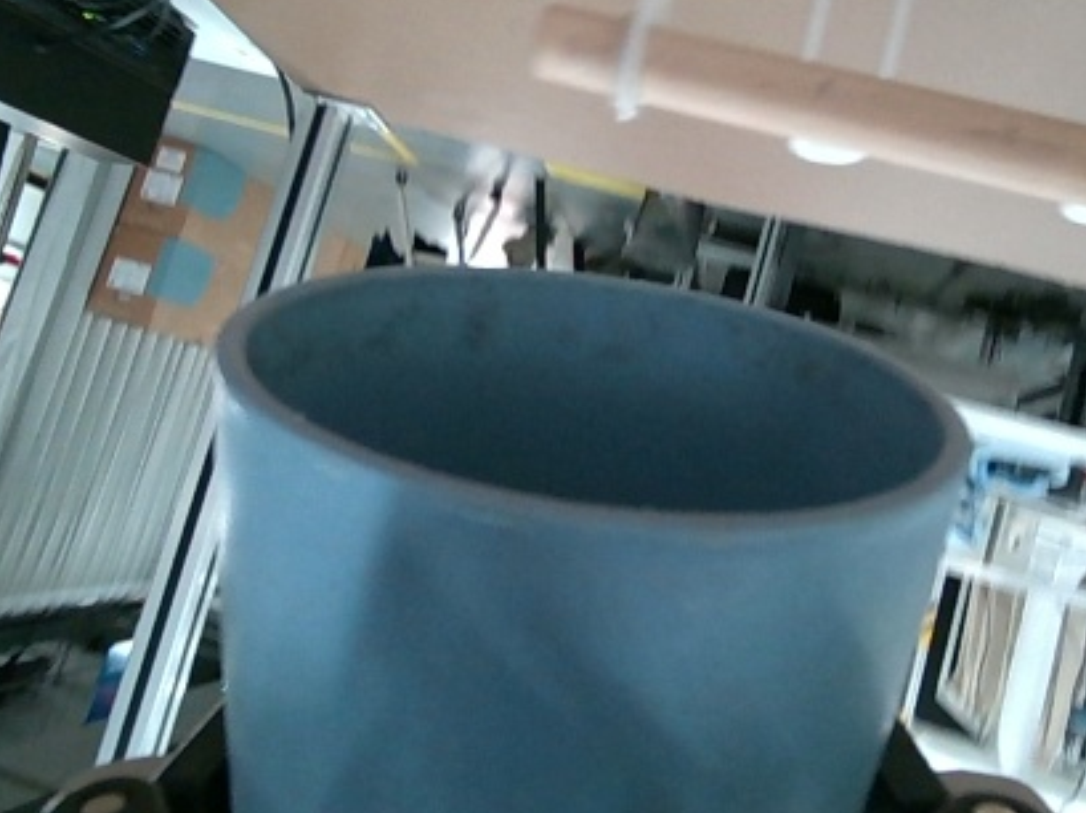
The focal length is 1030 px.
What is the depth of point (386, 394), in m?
0.143
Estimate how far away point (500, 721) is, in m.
0.098
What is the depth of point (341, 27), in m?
0.719
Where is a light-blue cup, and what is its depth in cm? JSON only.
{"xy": [580, 545], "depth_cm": 9.0}
